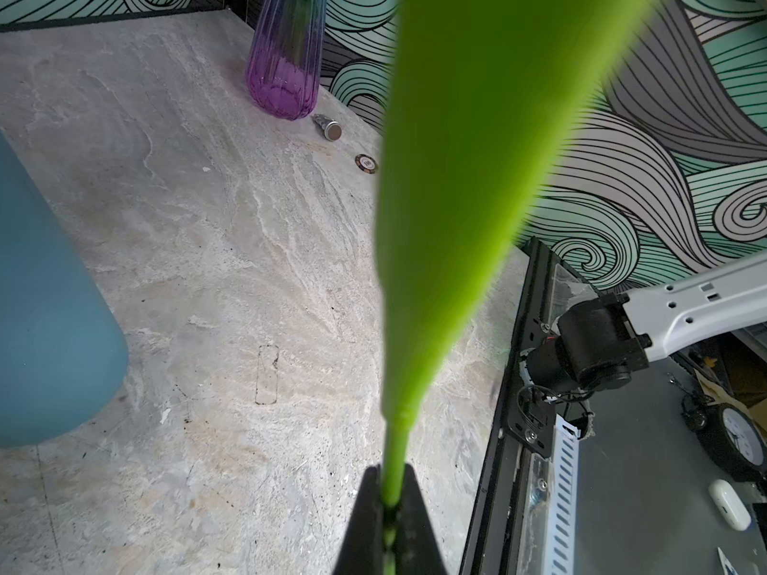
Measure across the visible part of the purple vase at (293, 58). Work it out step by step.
Actual size ≈ 10.1 cm
Edges: (249, 55), (320, 61)
Apparent size = √((320 − 249)² + (61 − 55)²) = 71 px
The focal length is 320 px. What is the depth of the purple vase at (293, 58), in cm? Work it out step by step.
Depth = focal length × actual size / apparent size = 320 × 10.1 / 71 = 45.5 cm
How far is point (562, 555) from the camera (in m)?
0.35
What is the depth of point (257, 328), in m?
0.33
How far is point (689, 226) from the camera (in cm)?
56.0
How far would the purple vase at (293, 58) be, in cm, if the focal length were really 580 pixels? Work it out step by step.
Depth = focal length × actual size / apparent size = 580 × 10.1 / 71 = 82.5 cm
